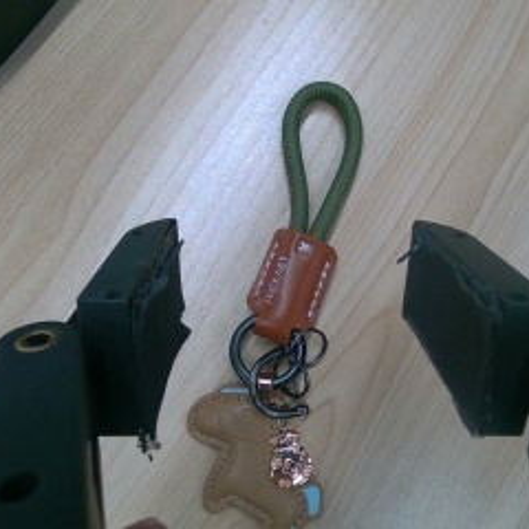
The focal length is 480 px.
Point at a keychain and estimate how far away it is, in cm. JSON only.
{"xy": [263, 474], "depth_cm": 16.6}
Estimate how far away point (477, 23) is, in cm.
20.3
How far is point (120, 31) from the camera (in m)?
0.201
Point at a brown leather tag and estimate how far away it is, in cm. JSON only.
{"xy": [298, 265], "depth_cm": 17.4}
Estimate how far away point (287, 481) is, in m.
0.166
